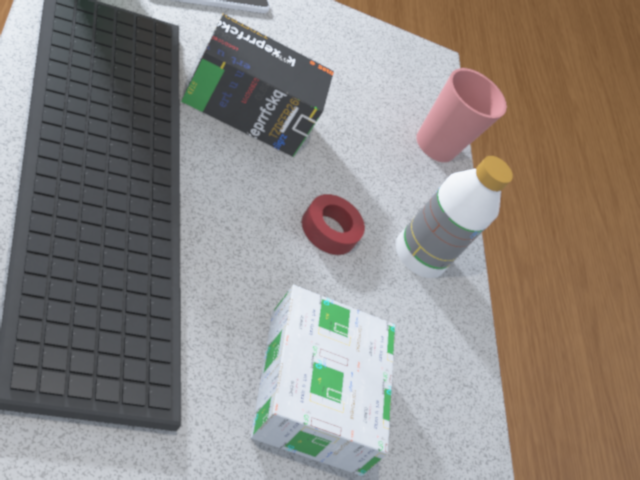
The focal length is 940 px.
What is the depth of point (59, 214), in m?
0.722
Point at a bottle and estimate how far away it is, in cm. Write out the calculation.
Location: (453, 218)
Edges: (406, 266), (505, 163)
Size in pixels = √((505 − 406)² + (266 − 163)²) = 143 px
Actual size ≈ 13.8 cm
Depth = focal length × actual size ÷ size in pixels = 940 × 13.8 ÷ 143 = 90.7 cm
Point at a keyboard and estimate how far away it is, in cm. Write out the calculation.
Location: (98, 224)
Edges: (15, 216), (179, 216)
Size in pixels = 179 − 15 = 164 px
Actual size ≈ 13.3 cm
Depth = focal length × actual size ÷ size in pixels = 940 × 13.3 ÷ 164 = 76.2 cm
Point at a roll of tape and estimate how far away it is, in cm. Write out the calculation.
Location: (327, 234)
Edges: (308, 206), (356, 242)
Size in pixels = √((356 − 308)² + (242 − 206)²) = 60 px
Actual size ≈ 5.4 cm
Depth = focal length × actual size ÷ size in pixels = 940 × 5.4 ÷ 60 = 84.6 cm
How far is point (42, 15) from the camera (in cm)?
85.5
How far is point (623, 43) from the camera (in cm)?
296.3
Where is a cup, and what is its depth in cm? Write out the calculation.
Location: (458, 118)
Edges: (421, 149), (489, 81)
Size in pixels = √((489 − 421)² + (149 − 81)²) = 96 px
Actual size ≈ 10.1 cm
Depth = focal length × actual size ÷ size in pixels = 940 × 10.1 ÷ 96 = 98.9 cm
